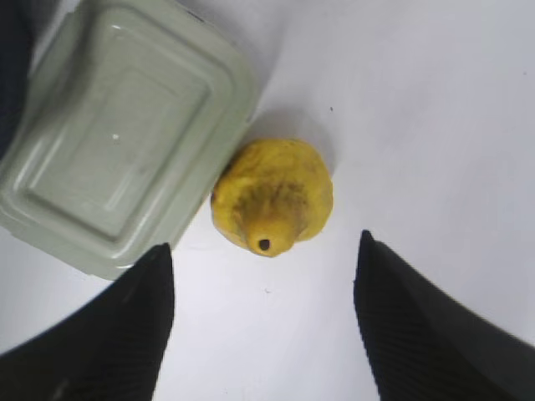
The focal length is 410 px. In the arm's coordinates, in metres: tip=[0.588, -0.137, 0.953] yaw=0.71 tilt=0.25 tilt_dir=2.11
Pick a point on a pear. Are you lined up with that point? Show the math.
Pear: at (272, 195)
Going straight down, the gripper lands at: (254, 207)
Error right in the picture ≈ 0.009 m
Error up in the picture ≈ 0.004 m
Picture right, in the arm's axes = (cos(yaw), sin(yaw)) = (cos(0.71), sin(0.71)) = (0.758, 0.652)
Picture up, in the arm's axes = (-sin(yaw), cos(yaw)) = (-0.652, 0.758)
Move = error right × picture right + error up × picture up = 0.009 × (0.758, 0.652) + 0.004 × (-0.652, 0.758) = (0.004, 0.009) m
New position = tip + move = (0.588, -0.137) + (0.004, 0.009) = (0.592, -0.128) m
Distance to move = √(0.004² + 0.009²) = 0.010 m
Lined up (within 0.02 m)? 0.010 < 0.02, so yes
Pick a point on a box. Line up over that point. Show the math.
Box: at (117, 141)
Going straight down, the gripper lands at: (254, 207)
Error right in the picture ≈ -0.069 m
Error up in the picture ≈ 0.030 m
Picture right, in the arm's axes = (cos(yaw), sin(yaw)) = (cos(0.71), sin(0.71)) = (0.758, 0.652)
Picture up, in the arm's axes = (-sin(yaw), cos(yaw)) = (-0.652, 0.758)
Move = error right × picture right + error up × picture up = -0.069 × (0.758, 0.652) + 0.030 × (-0.652, 0.758) = (-0.072, -0.022) m
New position = tip + move = (0.588, -0.137) + (-0.072, -0.022) = (0.516, -0.159) m
Distance to move = √((-0.072)² + (-0.022)²) = 0.075 m
Lined up already (within 0.02 m)? 0.075 ≥ 0.02, so no
